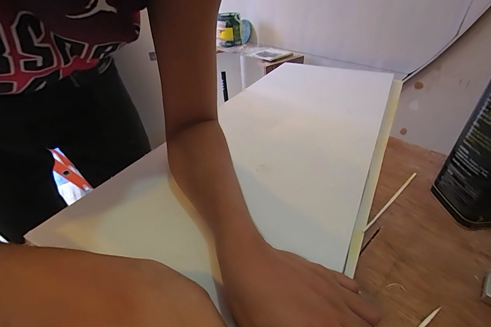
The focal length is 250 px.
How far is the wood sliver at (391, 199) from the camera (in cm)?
36.9
